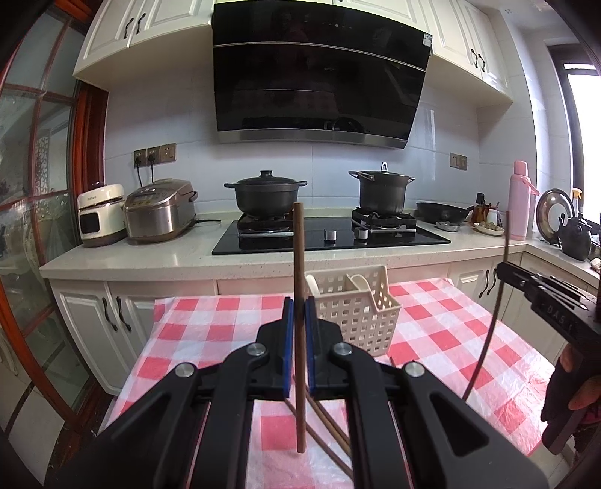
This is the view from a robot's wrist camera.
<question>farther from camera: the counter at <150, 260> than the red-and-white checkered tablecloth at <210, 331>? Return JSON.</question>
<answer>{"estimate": true}</answer>
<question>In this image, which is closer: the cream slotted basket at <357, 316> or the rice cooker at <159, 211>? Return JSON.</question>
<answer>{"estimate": "cream slotted basket"}</answer>
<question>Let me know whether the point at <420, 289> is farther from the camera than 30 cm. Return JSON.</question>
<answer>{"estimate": true}</answer>
